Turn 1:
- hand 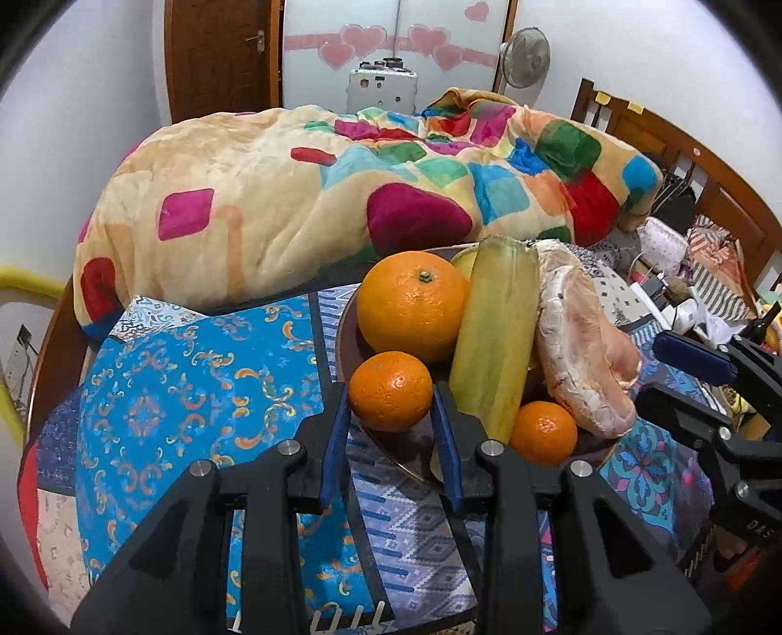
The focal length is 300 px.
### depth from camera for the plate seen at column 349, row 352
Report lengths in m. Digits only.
0.167

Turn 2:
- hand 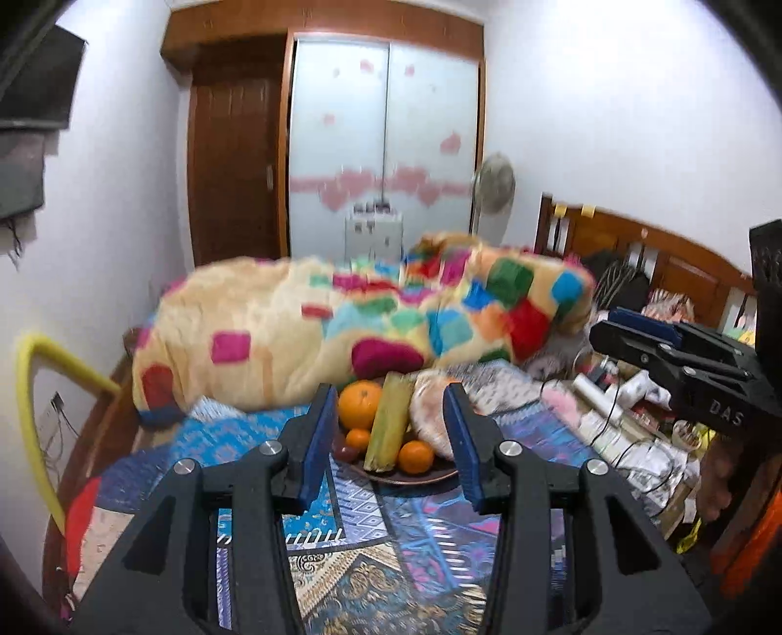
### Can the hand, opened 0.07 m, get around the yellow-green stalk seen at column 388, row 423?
Yep.

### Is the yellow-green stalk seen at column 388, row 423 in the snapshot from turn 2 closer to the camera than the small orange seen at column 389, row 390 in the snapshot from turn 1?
Nope.

